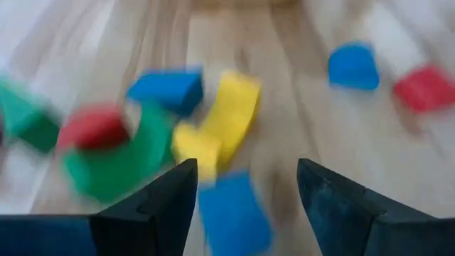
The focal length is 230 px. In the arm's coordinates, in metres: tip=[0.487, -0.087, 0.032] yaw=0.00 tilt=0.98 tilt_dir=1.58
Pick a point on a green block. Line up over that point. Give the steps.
Green block: pixel (121, 160)
Spot straight below the gripper: (248, 184)
Error right in the image ~ -0.076 m
Error up in the image ~ 0.018 m
Image right, in the arm's axes = (cos(yaw), sin(yaw)) = (cos(0.00), sin(0.00)) = (1.000, 0.000)
Image up, in the arm's axes = (-sin(yaw), cos(yaw)) = (0.000, 1.000)
Move = error right * image right + error up * image up = -0.076 * (1.000, 0.000) + 0.018 * (0.000, 1.000) = (-0.076, 0.018) m
New position = tip + move = (0.487, -0.087) + (-0.076, 0.018) = (0.411, -0.069) m
Distance to move = sqrt((-0.076)**2 + 0.018**2) = 0.078 m
Lined up to begin with (within 0.02 m)? 0.078 >= 0.02, so no
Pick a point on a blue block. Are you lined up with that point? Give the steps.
Blue block: pixel (231, 212)
Spot straight below the gripper: (248, 184)
Error right in the image ~ -0.009 m
Error up in the image ~ -0.015 m
Image right, in the arm's axes = (cos(yaw), sin(yaw)) = (cos(0.00), sin(0.00)) = (1.000, 0.000)
Image up, in the arm's axes = (-sin(yaw), cos(yaw)) = (0.000, 1.000)
Move = error right * image right + error up * image up = -0.009 * (1.000, 0.000) + (-0.015) * (0.000, 1.000) = (-0.009, -0.015) m
New position = tip + move = (0.487, -0.087) + (-0.009, -0.015) = (0.478, -0.102) m
Distance to move = sqrt((-0.009)**2 + (-0.015)**2) = 0.017 m
Lined up (within 0.02 m)? 0.017 < 0.02, so yes
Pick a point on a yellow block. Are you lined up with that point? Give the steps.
Yellow block: pixel (221, 128)
Spot straight below the gripper: (248, 184)
Error right in the image ~ -0.015 m
Error up in the image ~ 0.038 m
Image right, in the arm's axes = (cos(yaw), sin(yaw)) = (cos(0.00), sin(0.00)) = (1.000, 0.000)
Image up, in the arm's axes = (-sin(yaw), cos(yaw)) = (0.000, 1.000)
Move = error right * image right + error up * image up = -0.015 * (1.000, 0.000) + 0.038 * (0.000, 1.000) = (-0.015, 0.038) m
New position = tip + move = (0.487, -0.087) + (-0.015, 0.038) = (0.472, -0.049) m
Distance to move = sqrt((-0.015)**2 + 0.038**2) = 0.041 m
Lined up (within 0.02 m)? 0.041 >= 0.02, so no
